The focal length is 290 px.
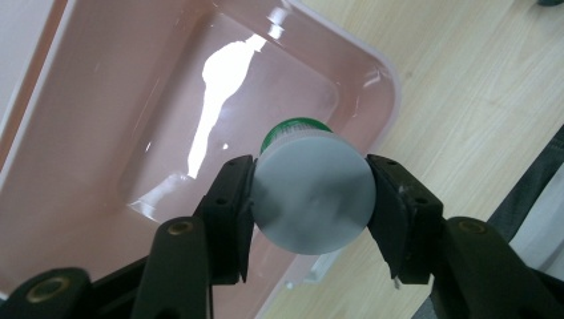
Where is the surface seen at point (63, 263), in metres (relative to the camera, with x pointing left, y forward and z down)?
(0.164, 0.215, 0.078)

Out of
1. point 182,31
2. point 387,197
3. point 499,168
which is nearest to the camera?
point 387,197

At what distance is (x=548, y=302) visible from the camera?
0.05 metres

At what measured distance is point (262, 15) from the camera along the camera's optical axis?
0.23 m

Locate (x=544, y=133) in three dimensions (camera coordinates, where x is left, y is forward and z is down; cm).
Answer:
(-25.0, 27.3, -2.5)

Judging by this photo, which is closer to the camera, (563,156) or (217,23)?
(217,23)

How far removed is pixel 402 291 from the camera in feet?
1.03

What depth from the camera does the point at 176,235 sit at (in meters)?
0.07

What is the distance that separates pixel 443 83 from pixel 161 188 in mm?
283

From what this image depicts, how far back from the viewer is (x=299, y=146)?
8.8 centimetres

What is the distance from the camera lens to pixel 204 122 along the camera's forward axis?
26.7cm

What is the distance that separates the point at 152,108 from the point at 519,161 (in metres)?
0.35

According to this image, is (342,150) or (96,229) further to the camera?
(96,229)

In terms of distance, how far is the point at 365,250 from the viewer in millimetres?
300

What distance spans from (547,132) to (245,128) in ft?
0.94

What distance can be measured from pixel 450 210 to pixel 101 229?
0.33m

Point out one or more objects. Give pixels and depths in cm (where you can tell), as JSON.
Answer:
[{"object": "table", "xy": [479, 100], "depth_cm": 26.5}, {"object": "green cap", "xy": [293, 126]}, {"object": "small bottle", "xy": [313, 194], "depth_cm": 9.1}]

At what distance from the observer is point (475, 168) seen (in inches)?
11.03
